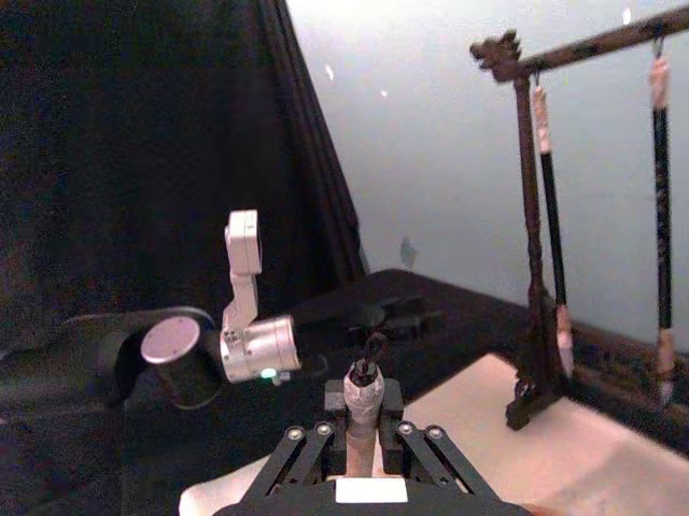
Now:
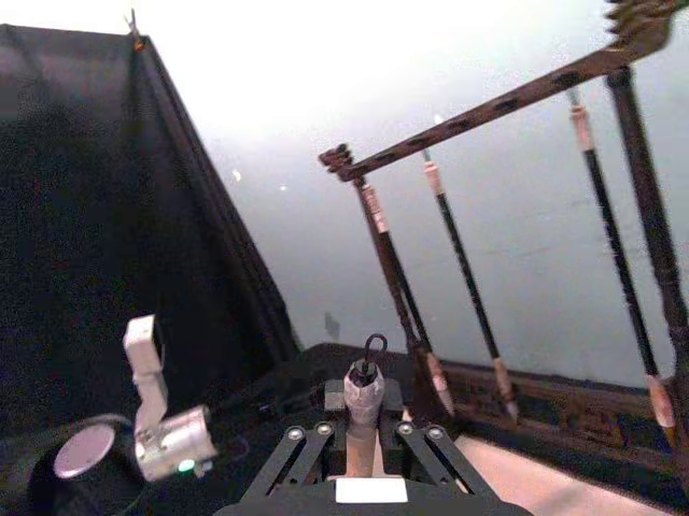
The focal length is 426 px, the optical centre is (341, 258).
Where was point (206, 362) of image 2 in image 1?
[272, 268]
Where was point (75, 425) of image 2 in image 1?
[161, 312]
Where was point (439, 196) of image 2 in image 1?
[657, 110]
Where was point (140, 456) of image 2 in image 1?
[224, 356]
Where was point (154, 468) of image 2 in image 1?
[237, 370]
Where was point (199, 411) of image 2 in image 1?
[286, 321]
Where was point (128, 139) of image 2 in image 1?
[219, 16]
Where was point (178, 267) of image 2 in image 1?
[256, 166]
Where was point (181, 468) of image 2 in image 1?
[263, 374]
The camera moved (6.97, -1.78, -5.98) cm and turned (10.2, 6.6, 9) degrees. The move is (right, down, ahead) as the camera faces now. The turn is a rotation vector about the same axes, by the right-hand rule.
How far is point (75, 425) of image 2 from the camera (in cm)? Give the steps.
Same point in image 1: (161, 312)
Lens distortion: small
Corrected for the turn = (161, 312) rotated by (-10.2, -6.6, -9) degrees = (108, 432)
Shift in x = 108 - 75 = 33 px
Pixels from centre = 108 - 341 = -233 px
Depth = (focal length × move right - pixels from centre × move ahead) / shift = (426 × 6.97 - (-233) × (-5.98)) / 33 = (2969.22 - 1393.34) / 33 = 1575.88 / 33 = 47.8 cm
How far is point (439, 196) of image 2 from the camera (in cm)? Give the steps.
Same point in image 1: (657, 110)
Lens distortion: small
Corrected for the turn = (657, 110) rotated by (-10.2, -6.6, -9) degrees = (556, 160)
Shift in x = 556 - 439 = 117 px
Pixels from centre = 556 - 341 = 215 px
Depth = (focal length × move right - pixels from centre × move ahead) / shift = (426 × 6.97 - 215 × (-5.98)) / 117 = (2969.22 - (-1285.7)) / 117 = 4254.92 / 117 = 36.4 cm
